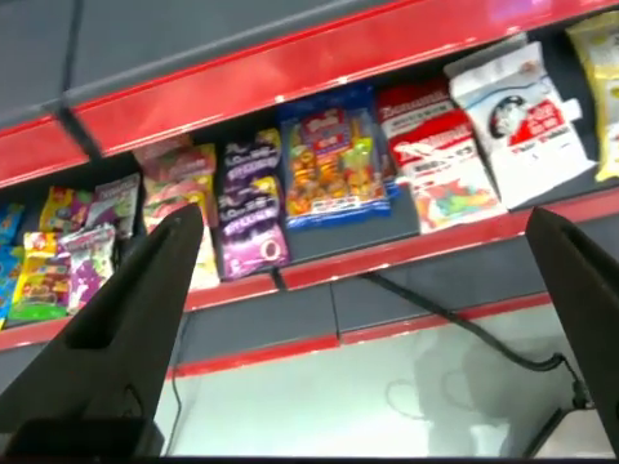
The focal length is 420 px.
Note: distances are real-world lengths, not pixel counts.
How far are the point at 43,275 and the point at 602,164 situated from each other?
0.94m

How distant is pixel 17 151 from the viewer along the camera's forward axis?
13.48 inches

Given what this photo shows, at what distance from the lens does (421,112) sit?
680 mm

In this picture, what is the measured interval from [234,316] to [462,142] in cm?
73.8

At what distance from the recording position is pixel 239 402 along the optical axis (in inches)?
44.21

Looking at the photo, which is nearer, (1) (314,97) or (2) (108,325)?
(2) (108,325)

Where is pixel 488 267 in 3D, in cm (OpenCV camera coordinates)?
(42.2, 8.5, 96.8)

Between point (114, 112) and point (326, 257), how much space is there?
0.40m

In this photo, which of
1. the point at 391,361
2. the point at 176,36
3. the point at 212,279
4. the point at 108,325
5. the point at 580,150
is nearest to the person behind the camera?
the point at 108,325

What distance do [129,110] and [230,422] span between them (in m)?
1.00

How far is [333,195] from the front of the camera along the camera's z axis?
65.5 cm

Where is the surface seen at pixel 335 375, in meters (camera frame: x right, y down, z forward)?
(0.070, 0.372, 1.078)

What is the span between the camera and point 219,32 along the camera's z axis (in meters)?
0.29

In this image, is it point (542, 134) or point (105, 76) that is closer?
point (105, 76)

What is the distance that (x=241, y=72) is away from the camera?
29.3cm

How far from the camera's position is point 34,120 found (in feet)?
1.08

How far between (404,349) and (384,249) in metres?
0.51

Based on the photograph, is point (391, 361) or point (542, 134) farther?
point (391, 361)

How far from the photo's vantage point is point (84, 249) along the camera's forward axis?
78.2cm

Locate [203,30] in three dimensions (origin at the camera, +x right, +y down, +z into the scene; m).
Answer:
(-0.073, -0.140, 0.300)

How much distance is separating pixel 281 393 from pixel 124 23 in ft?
3.17

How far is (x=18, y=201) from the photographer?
0.90m

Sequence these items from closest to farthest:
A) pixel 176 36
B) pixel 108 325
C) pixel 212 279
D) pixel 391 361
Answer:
pixel 108 325, pixel 176 36, pixel 212 279, pixel 391 361
